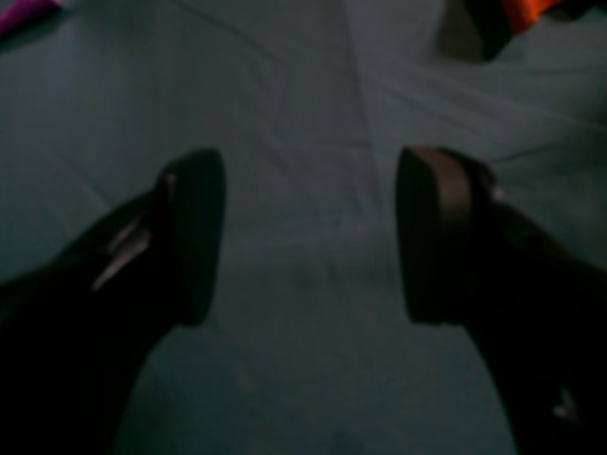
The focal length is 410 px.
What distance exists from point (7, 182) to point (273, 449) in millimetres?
246

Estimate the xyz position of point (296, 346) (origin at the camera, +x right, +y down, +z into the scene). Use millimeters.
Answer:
(-3, 58, 202)

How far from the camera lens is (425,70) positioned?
0.752 ft

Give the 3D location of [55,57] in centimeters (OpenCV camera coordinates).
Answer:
(-18.6, -12.8, 31.0)

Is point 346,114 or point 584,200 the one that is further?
point 346,114

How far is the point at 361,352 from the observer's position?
0.193 metres

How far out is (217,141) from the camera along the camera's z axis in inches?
9.85

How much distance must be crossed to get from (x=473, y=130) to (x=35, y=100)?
0.987ft

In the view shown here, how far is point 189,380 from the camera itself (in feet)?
0.689

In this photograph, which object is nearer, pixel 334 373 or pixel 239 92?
pixel 334 373

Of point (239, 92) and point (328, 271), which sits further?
point (239, 92)

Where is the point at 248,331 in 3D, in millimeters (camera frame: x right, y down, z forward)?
(-28, 53, 210)

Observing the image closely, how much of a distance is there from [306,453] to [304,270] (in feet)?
0.274

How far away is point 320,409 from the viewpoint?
0.624 ft

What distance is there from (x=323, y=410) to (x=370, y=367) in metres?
0.029

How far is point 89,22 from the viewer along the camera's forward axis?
0.313 meters

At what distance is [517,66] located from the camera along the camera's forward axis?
215mm

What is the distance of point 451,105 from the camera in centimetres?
21.9

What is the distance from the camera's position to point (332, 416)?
7.40 inches

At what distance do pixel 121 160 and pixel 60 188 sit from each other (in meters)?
0.044

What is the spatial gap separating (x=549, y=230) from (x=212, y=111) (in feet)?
0.664

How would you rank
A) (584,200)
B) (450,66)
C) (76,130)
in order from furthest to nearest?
(76,130) > (450,66) > (584,200)

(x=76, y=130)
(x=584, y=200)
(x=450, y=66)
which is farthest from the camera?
(x=76, y=130)
